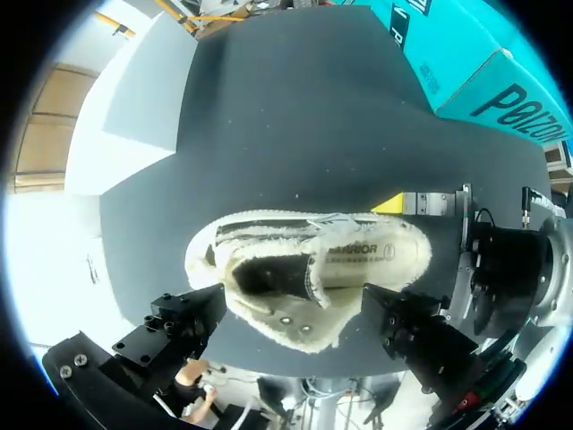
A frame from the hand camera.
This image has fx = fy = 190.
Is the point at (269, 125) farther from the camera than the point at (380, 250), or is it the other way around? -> the point at (269, 125)
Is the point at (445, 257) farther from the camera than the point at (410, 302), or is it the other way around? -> the point at (445, 257)
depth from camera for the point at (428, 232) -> around 0.181 m
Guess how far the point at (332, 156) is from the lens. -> around 0.201 m
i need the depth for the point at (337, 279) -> around 0.180 m
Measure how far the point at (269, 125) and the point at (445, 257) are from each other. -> around 0.278 m
